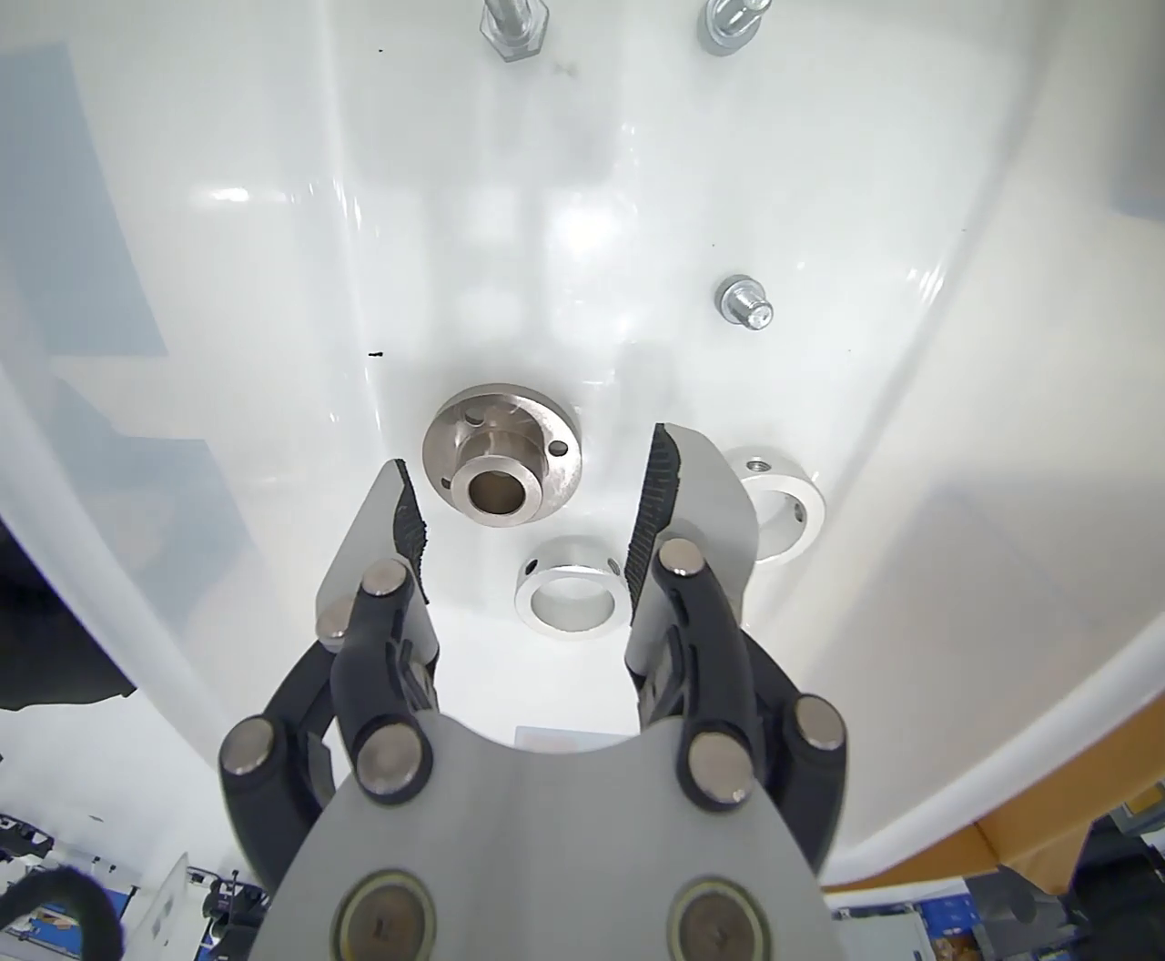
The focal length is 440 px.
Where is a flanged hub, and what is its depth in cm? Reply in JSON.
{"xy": [501, 456], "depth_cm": 13.6}
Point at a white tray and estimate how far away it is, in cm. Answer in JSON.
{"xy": [274, 274], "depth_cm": 12.8}
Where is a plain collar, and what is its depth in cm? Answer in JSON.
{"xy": [572, 600], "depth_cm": 21.1}
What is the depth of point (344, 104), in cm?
10.3
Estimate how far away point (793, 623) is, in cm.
21.2
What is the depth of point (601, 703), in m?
0.27
